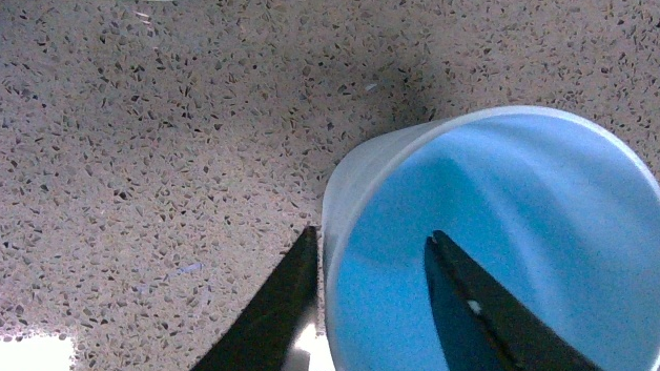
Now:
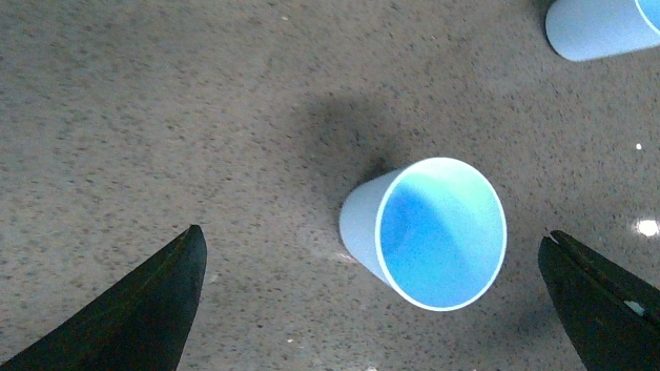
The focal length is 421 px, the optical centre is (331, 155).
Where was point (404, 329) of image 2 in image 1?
out of view
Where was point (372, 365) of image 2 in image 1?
out of view
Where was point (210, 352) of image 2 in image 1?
out of view
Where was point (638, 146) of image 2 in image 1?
out of view
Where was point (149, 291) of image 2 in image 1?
on the gripper
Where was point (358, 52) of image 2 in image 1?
out of view
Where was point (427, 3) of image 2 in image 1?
out of view
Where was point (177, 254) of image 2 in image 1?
on the gripper
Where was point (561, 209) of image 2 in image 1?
out of view
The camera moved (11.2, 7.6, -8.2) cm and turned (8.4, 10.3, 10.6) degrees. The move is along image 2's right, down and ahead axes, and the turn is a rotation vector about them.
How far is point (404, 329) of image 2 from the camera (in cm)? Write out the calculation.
Match in image 1: out of view, so can't triangulate
Depth: about 27.7 cm
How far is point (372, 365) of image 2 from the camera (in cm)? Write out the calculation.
Match in image 1: out of view, so can't triangulate
Depth: about 26.7 cm
